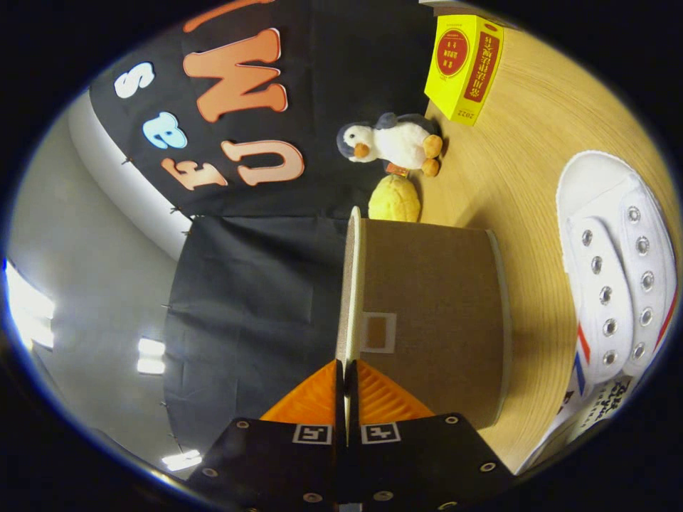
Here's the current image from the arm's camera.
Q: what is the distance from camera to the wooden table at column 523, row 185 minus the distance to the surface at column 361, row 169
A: -25.8 inches
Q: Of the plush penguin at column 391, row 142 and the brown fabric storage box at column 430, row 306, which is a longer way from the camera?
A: the plush penguin
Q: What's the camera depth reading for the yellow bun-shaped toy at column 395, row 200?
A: 19.4 inches
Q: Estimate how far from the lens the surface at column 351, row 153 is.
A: 17.2 inches
